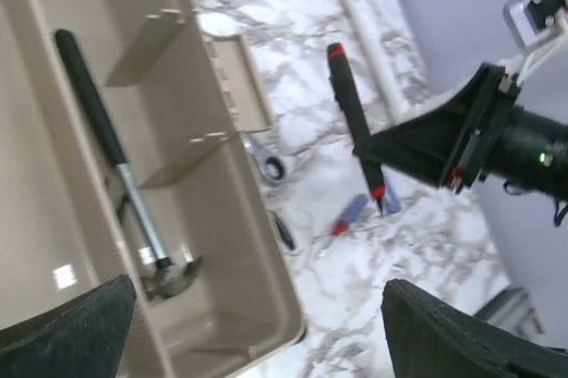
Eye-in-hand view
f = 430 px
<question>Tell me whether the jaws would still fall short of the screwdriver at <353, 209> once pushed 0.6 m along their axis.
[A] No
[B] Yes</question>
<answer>[A]</answer>
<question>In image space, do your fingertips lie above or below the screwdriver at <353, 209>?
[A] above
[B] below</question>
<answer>[B]</answer>
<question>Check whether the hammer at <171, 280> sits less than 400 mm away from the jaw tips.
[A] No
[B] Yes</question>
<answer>[B]</answer>
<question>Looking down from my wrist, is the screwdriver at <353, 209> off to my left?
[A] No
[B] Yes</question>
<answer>[A]</answer>
